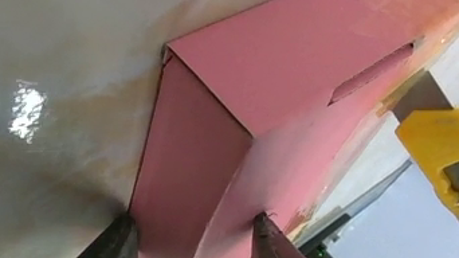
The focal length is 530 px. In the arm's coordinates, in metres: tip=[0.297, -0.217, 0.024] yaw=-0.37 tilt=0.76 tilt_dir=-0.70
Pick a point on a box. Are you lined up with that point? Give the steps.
Box: pixel (270, 93)
Going straight down, the gripper lands at: (192, 229)
Error right in the image ≈ 0.014 m
Error up in the image ≈ 0.061 m
Image right, in the arm's axes = (cos(yaw), sin(yaw)) = (cos(-0.37), sin(-0.37)) = (0.932, -0.362)
Image up, in the arm's axes = (-sin(yaw), cos(yaw)) = (0.362, 0.932)
Move = error right × image right + error up × image up = 0.014 × (0.932, -0.362) + 0.061 × (0.362, 0.932) = (0.035, 0.052) m
New position = tip + move = (0.297, -0.217) + (0.035, 0.052) = (0.332, -0.165) m
Distance to move = √(0.035² + 0.052²) = 0.063 m
Lined up (within 0.02 m)? 0.063 ≥ 0.02, so no
